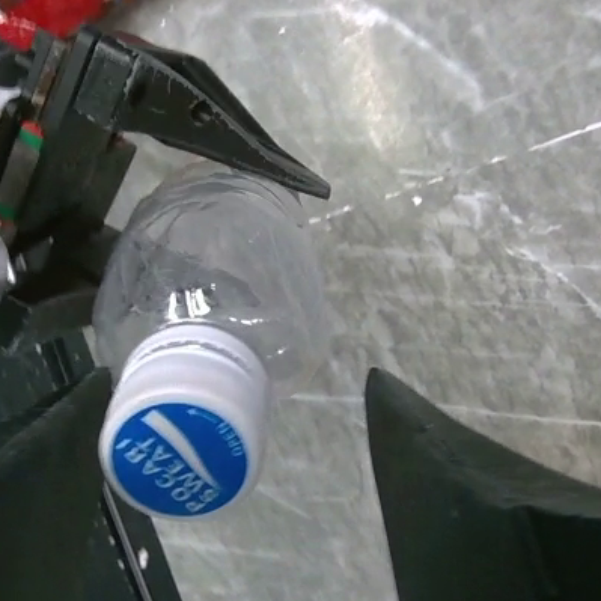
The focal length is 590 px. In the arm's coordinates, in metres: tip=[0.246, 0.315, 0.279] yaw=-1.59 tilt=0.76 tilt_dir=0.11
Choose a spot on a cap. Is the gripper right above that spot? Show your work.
Cap: at (186, 422)
Going straight down, the gripper lands at: (238, 383)
Offset right in the picture: about -0.001 m
Offset up in the picture: about 0.005 m, after correcting for the viewing angle (in raw pixels, the point is below the landing spot)
Picture right, in the arm's axes = (cos(yaw), sin(yaw)) = (cos(-1.59), sin(-1.59)) = (-0.019, -1.000)
Picture up, in the arm's axes = (-sin(yaw), cos(yaw)) = (1.000, -0.019)
Move = offset right * picture right + offset up * picture up = -0.001 * (-0.019, -1.000) + 0.005 * (1.000, -0.019) = (0.005, 0.001) m
New position = tip + move = (0.246, 0.315) + (0.005, 0.001) = (0.251, 0.316) m
Distance to move = sqrt(0.005^2 + 0.001^2) = 0.005 m
Lined up (within 0.02 m)? 0.005 < 0.02, so yes
